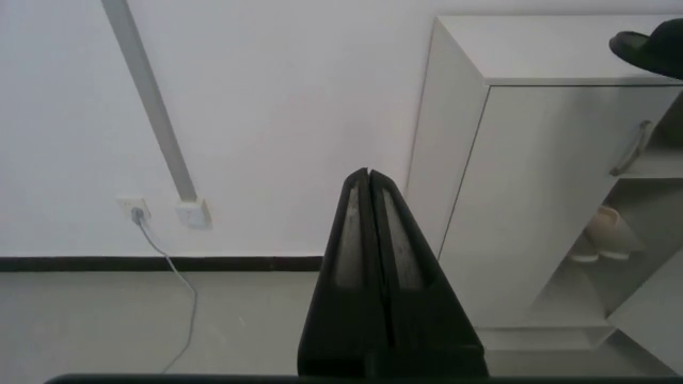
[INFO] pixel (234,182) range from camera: 80.7 cm
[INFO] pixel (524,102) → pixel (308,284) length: 73.8 cm
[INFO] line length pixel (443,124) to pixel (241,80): 37.5 cm
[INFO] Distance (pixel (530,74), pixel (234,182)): 62.9 cm
